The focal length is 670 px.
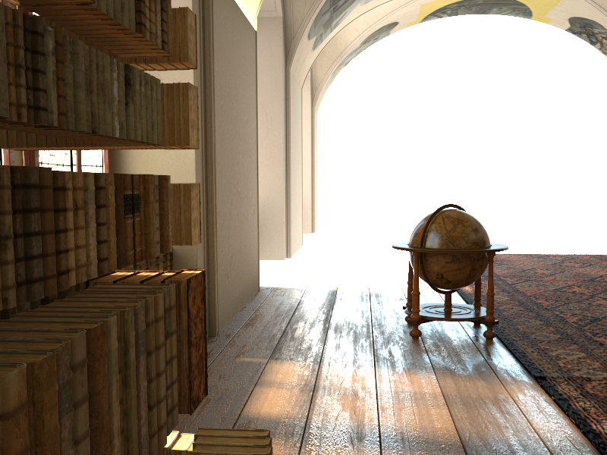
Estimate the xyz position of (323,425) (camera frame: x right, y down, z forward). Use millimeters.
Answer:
(140, 1377, 4646)

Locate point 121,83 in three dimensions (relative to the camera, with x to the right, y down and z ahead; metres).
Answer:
(-0.61, -0.48, 2.26)

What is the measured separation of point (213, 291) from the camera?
7388 mm

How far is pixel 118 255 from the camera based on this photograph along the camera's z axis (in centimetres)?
207

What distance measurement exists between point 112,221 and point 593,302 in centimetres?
867

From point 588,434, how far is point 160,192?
3.41m

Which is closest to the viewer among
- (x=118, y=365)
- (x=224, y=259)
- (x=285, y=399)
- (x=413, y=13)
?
(x=118, y=365)

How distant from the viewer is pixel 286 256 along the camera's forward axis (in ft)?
49.6

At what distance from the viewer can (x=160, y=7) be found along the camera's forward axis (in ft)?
8.17

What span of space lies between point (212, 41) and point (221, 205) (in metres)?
1.80

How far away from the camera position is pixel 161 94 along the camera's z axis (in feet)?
9.24

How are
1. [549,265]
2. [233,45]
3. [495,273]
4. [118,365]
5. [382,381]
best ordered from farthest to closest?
[549,265] → [495,273] → [233,45] → [382,381] → [118,365]

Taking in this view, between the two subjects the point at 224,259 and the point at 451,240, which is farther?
the point at 224,259

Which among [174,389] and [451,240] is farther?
[451,240]

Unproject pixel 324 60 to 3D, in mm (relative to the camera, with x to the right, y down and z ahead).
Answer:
(677, -5453, 22157)

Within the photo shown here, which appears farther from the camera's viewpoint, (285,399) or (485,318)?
(485,318)

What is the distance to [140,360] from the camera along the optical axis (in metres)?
2.25

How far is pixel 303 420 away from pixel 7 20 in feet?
12.2

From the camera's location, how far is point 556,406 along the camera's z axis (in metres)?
5.02

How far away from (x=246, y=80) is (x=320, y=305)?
3293 millimetres

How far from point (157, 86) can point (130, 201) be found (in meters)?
0.64

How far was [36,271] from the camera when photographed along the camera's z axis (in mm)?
1507

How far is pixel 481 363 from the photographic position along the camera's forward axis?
6240 mm
